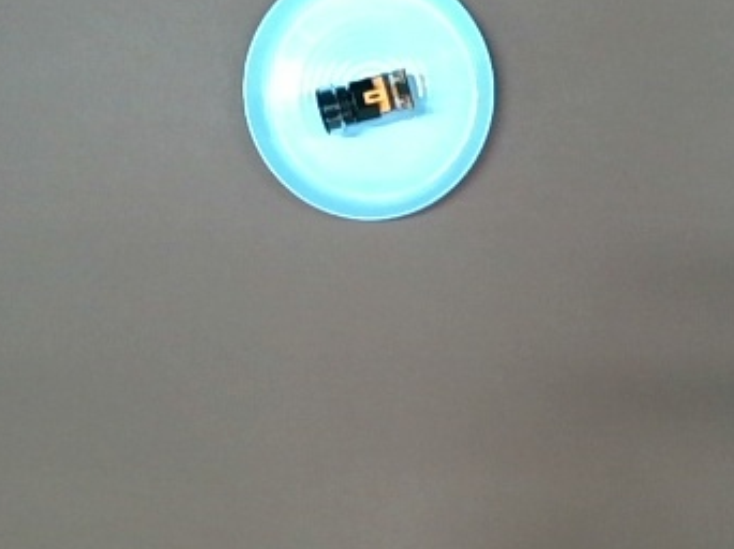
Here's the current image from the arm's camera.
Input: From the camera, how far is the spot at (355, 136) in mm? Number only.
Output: 635
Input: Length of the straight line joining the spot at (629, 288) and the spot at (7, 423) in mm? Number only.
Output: 522
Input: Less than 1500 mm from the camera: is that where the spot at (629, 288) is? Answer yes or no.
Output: Yes
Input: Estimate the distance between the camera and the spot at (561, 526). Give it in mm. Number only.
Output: 659
